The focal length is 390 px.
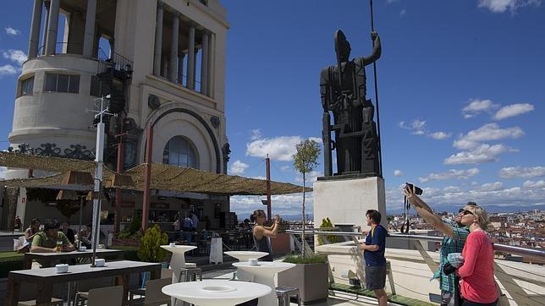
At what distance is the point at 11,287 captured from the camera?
4820 mm

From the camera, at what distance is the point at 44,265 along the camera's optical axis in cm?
648

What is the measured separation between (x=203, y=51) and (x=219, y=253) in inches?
802

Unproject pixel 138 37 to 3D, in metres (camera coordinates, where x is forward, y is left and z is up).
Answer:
(23.22, 7.97, 6.86)

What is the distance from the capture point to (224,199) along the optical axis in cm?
2830

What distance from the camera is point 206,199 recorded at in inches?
1073

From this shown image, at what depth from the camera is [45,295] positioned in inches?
183

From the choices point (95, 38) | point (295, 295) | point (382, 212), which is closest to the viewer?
point (295, 295)

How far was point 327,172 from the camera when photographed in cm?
1091

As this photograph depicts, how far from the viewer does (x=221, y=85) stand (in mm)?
30156

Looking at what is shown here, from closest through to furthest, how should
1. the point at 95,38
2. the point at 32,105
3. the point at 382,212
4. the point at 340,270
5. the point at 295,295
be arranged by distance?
the point at 295,295 < the point at 340,270 < the point at 382,212 < the point at 32,105 < the point at 95,38

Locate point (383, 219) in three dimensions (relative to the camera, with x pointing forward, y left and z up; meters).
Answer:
(10.05, -2.86, -1.71)

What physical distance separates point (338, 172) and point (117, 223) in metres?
7.99

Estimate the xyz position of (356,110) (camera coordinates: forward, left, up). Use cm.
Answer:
(1132, -244, 124)

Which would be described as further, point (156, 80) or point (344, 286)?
point (156, 80)

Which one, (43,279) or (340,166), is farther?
(340,166)

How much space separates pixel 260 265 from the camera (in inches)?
189

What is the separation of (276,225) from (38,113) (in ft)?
65.3

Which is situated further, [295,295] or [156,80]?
[156,80]

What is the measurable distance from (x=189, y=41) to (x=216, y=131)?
685 cm

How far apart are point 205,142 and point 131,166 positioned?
7.07 m

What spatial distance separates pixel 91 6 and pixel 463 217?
81.1 feet

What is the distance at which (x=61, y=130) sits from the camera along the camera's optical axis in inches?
805
